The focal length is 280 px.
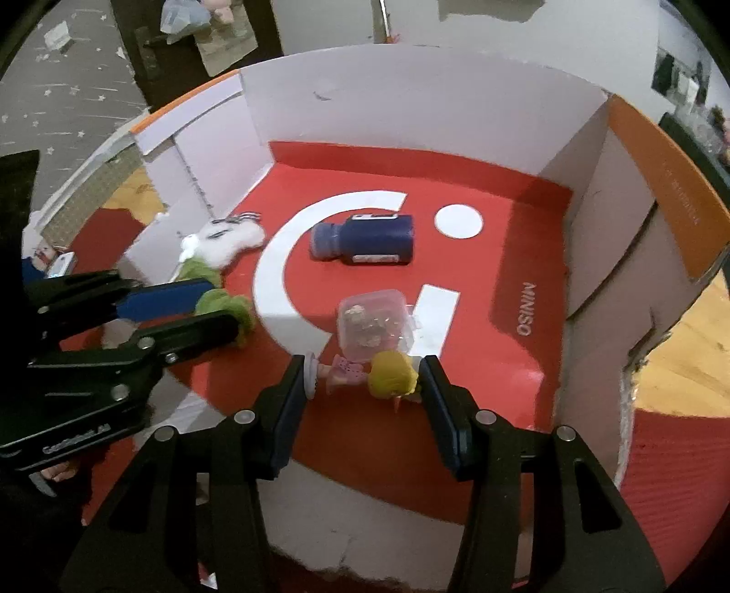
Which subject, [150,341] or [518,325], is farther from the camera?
[518,325]

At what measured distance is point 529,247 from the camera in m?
0.14

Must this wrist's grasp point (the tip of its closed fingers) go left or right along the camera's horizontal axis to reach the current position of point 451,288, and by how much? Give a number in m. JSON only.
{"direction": "right", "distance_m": 0.046}

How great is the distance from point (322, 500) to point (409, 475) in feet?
0.12

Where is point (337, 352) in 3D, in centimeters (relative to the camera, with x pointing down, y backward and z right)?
(2.8, -12.9, -1.1)

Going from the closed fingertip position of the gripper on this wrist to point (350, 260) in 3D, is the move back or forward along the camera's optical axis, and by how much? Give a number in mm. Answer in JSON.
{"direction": "forward", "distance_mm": 22}

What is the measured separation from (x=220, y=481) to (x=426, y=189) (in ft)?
0.64

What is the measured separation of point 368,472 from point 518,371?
0.08m

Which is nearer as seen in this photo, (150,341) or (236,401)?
(150,341)

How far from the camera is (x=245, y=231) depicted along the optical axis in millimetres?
162

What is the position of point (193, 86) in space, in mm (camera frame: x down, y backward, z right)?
(-828, -746, -673)

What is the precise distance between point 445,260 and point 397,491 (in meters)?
0.12

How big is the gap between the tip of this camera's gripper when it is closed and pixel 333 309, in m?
0.04

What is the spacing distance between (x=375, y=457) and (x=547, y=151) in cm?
18.5

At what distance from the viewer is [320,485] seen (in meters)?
0.09

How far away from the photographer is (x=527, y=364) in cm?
11.0

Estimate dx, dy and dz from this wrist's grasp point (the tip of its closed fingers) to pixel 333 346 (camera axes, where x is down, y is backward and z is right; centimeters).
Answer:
(-1.1, -0.2, -1.4)

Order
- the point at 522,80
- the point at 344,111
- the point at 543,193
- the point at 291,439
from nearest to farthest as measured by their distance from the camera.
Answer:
the point at 291,439 → the point at 522,80 → the point at 543,193 → the point at 344,111

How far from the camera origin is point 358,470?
0.318ft

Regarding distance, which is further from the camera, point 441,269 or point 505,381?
point 441,269

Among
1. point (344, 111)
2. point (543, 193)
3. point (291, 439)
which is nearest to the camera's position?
point (291, 439)

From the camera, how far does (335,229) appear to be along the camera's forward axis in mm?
147

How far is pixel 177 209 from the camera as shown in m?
0.16

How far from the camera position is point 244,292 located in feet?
0.52

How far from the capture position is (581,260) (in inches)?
4.71

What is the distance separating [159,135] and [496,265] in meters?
0.22

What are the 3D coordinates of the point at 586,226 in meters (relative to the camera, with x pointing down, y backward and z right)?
(-0.038, -0.120, 0.130)
